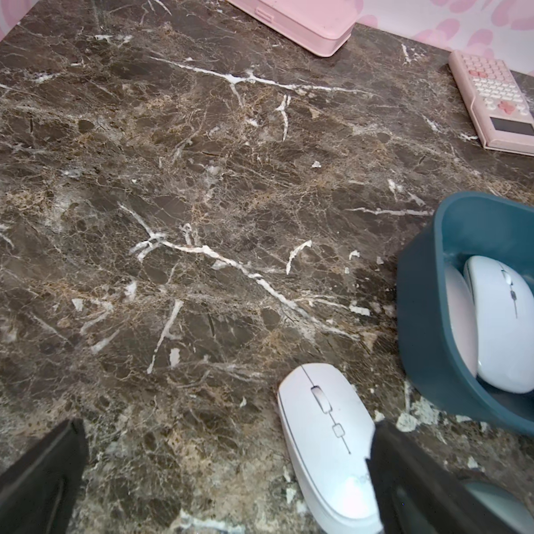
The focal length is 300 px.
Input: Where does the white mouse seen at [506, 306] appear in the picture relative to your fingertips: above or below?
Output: Above
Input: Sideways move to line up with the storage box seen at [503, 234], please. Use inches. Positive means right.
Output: 9.6
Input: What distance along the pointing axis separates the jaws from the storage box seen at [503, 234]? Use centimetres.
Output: 18.2
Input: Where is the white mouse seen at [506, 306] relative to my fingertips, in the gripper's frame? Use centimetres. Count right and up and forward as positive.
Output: (22.8, -4.8, 13.9)
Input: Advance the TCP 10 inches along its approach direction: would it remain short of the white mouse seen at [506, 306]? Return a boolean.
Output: False
